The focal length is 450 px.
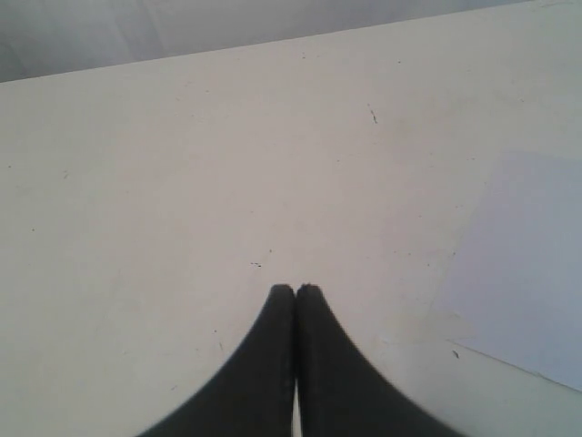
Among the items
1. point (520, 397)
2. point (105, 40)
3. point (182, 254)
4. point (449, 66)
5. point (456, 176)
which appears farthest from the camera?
point (105, 40)

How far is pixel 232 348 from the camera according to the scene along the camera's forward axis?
11.23 inches

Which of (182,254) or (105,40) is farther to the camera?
(105,40)

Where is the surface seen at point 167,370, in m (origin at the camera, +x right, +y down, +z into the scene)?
(-0.076, 0.107, 0.281)

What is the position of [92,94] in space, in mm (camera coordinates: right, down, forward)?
(-274, -145, 629)

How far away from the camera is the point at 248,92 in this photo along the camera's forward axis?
0.567 metres

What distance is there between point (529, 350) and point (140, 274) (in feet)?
0.880

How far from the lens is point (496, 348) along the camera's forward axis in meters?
0.260

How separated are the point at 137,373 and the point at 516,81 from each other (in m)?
0.467

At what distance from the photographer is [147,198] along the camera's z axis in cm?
42.3

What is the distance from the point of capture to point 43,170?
490 mm

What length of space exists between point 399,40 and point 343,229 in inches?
14.83

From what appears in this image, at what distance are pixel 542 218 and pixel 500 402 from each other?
15.6cm

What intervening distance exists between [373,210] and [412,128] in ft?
0.431

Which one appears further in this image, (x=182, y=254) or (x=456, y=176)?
(x=456, y=176)

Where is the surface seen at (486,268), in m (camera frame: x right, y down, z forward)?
(0.133, 0.047, 0.305)

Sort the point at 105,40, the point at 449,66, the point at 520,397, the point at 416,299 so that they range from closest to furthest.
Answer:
the point at 520,397 → the point at 416,299 → the point at 449,66 → the point at 105,40

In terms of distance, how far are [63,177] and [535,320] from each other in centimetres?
44.4

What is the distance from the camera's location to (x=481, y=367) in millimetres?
253

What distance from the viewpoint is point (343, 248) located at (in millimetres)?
337

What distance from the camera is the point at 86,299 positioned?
0.336 meters

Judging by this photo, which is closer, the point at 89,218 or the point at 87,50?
the point at 89,218

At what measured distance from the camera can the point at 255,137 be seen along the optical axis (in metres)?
0.483
